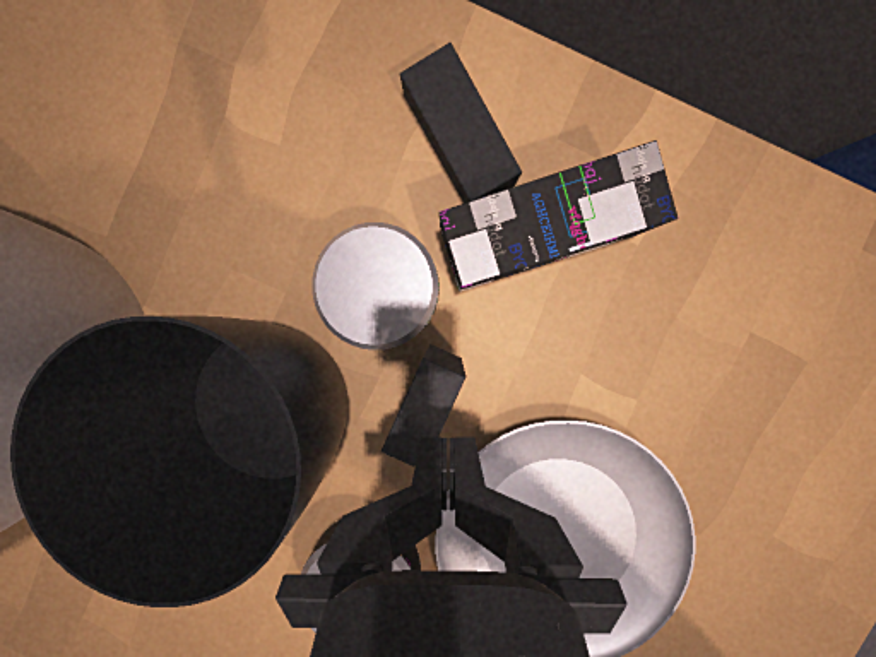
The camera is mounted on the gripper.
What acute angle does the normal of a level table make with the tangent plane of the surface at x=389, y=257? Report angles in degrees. 90°.
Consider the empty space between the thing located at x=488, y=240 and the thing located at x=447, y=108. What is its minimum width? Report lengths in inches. 0.3 inches.
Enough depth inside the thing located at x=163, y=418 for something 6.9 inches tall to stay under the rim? Nope.
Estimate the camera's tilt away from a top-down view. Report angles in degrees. 4°.
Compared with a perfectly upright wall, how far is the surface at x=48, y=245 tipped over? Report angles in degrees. 12°.
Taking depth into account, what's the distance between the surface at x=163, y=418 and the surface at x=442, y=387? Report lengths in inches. 8.1 inches.
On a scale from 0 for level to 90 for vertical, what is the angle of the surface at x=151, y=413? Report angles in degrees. 83°.
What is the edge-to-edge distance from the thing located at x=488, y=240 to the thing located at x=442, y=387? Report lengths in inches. 1.8 inches.
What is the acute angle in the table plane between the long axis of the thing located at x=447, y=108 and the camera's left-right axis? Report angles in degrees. 60°.
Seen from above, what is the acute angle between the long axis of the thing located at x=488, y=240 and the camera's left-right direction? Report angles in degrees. 17°.
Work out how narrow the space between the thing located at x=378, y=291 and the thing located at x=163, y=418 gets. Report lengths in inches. 0.7 inches.
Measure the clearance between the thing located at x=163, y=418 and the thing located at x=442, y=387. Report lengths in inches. 1.2 inches.
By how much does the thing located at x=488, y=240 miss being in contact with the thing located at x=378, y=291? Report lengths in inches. 0.4 inches.
